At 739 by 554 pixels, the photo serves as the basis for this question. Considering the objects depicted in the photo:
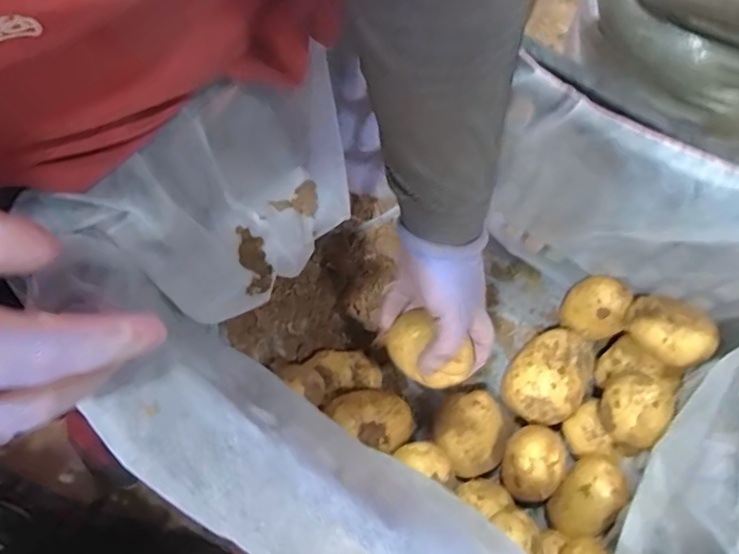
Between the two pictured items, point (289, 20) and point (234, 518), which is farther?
point (289, 20)

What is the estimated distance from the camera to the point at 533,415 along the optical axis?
51.5 cm

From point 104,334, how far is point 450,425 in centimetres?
37.0

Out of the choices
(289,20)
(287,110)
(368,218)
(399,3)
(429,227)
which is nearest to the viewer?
(399,3)

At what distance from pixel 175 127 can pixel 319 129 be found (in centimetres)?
14.6

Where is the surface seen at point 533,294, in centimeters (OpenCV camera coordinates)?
(18.3, 1.9, 59.3)

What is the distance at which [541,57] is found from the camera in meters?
0.375

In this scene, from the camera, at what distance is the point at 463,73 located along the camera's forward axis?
298 millimetres

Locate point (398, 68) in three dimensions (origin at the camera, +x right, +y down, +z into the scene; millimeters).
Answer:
(17, -124, 316)

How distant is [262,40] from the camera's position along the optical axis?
0.359 meters

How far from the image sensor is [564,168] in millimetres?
399

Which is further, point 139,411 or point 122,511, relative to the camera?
point 122,511

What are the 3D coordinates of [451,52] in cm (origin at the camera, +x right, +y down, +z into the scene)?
(4.4, -12.1, 28.7)

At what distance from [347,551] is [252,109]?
1.076 feet

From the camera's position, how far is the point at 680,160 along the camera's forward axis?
0.349 meters

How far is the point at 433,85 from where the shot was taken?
1.009 ft

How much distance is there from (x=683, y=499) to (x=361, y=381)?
27.8 centimetres

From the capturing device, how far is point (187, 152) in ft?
1.318

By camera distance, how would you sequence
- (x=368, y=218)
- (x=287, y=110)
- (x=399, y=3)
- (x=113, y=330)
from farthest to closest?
(x=368, y=218) → (x=287, y=110) → (x=399, y=3) → (x=113, y=330)

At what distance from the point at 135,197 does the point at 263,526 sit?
217 mm

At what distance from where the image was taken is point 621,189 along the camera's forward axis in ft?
1.253

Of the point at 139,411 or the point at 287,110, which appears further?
the point at 287,110

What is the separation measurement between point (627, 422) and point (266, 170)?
1.275ft
